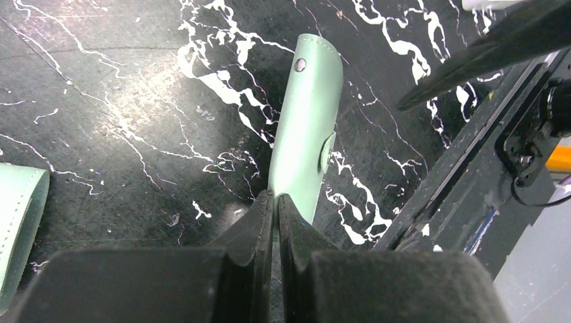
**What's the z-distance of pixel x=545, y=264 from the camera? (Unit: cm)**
Roughly 35.1 cm.

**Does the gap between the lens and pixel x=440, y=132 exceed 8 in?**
yes

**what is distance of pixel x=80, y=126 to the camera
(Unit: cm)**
I'd estimate 16.6 cm.

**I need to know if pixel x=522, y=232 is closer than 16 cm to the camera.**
no

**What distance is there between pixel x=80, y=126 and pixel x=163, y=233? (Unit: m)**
Around 0.080 m.

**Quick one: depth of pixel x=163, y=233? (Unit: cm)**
About 18.5 cm.

